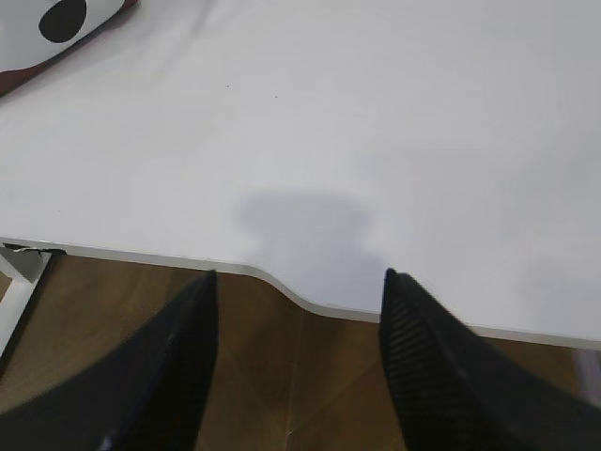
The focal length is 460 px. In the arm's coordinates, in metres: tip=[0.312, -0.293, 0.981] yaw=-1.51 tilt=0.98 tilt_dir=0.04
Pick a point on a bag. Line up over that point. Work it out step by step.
Bag: at (38, 28)
Going straight down, the gripper lands at: (286, 416)
Gap right in the image: about -0.221 m
Gap up in the image: about 0.319 m
Image right, in the arm's axes = (cos(yaw), sin(yaw)) = (cos(-1.51), sin(-1.51)) = (0.061, -0.998)
Image up, in the arm's axes = (-sin(yaw), cos(yaw)) = (0.998, 0.061)
Move = gap right * image right + gap up * image up = -0.221 * (0.061, -0.998) + 0.319 * (0.998, 0.061) = (0.305, 0.240) m
Target = tip + move = (0.312, -0.293) + (0.305, 0.240) = (0.617, -0.053) m
Distance to move = sqrt(0.305^2 + 0.240^2) = 0.388 m
Already lined up (within 0.02 m)? 0.388 >= 0.02, so no
